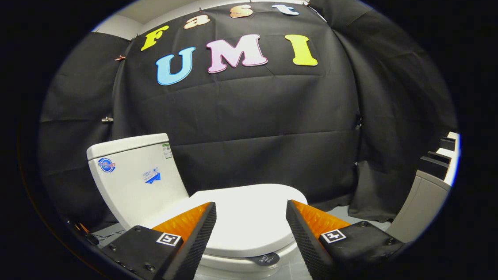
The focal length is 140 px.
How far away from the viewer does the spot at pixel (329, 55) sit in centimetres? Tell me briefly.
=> About 69.9 centimeters.
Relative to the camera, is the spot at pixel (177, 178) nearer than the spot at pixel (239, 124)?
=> Yes
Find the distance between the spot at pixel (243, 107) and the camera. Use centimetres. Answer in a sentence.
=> It's about 78.5 centimeters away.
